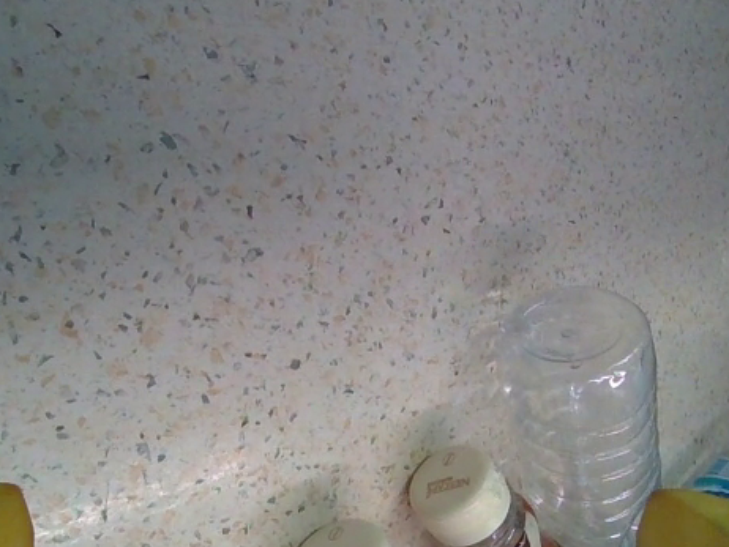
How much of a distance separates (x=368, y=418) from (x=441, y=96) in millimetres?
114

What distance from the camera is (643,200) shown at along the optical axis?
327 millimetres

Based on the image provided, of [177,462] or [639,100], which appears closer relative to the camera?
[177,462]

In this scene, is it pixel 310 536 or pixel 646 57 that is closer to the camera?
pixel 310 536

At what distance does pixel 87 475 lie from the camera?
0.14m

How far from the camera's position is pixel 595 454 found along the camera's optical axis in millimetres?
219

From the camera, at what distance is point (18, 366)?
13.1 centimetres

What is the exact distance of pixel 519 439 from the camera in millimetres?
245

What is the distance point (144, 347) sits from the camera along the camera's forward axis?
5.95 inches

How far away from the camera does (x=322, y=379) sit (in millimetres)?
191

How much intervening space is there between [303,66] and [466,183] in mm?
81

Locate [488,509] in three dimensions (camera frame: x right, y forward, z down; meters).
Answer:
(0.041, 0.202, 0.078)

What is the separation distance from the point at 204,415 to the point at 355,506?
70 millimetres

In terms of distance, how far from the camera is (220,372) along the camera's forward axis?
6.55 inches

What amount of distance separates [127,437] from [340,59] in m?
0.12

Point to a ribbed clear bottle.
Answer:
(576, 409)

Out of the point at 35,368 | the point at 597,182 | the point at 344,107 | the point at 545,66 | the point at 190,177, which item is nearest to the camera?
the point at 35,368

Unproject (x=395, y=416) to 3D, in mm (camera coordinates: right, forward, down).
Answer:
(11, 215, 50)
